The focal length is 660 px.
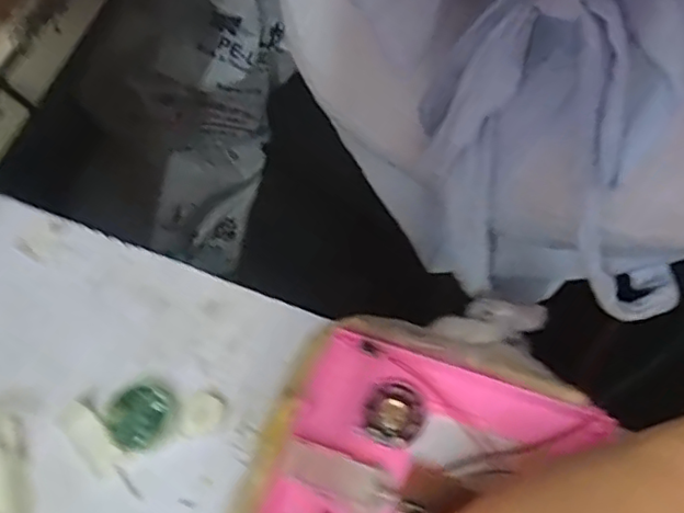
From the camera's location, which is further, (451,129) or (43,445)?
(43,445)

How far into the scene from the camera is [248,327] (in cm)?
35.6

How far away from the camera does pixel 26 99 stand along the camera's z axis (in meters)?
0.455

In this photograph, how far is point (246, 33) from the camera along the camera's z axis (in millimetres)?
828

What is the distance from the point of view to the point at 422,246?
1.261ft

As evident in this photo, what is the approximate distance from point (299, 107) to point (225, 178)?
0.523 m

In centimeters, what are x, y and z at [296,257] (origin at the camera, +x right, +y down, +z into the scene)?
(-3.6, 0.0, 51.4)

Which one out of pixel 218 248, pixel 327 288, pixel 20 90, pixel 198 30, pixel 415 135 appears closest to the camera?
pixel 415 135

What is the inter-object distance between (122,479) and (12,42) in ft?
0.967

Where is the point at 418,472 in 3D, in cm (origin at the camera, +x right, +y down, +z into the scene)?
(3.4, 9.7, 29.3)

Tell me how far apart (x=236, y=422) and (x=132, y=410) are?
5.2cm

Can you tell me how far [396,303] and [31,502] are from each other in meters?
0.292

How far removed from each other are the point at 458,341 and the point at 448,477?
0.062 meters

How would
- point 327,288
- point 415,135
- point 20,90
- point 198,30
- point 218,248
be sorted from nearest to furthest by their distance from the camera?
point 415,135, point 20,90, point 327,288, point 198,30, point 218,248

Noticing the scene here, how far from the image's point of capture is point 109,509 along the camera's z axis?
32.9cm

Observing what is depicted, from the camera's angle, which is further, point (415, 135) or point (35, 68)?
point (35, 68)

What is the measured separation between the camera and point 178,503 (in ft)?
1.076

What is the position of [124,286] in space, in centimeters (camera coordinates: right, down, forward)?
(-12.3, 1.7, 37.2)

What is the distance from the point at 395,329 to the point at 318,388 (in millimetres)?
47

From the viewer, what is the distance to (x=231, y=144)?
1.016 metres

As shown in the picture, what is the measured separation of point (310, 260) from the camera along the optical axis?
51.5 centimetres

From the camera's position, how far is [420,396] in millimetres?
303

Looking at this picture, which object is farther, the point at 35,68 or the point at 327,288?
the point at 327,288
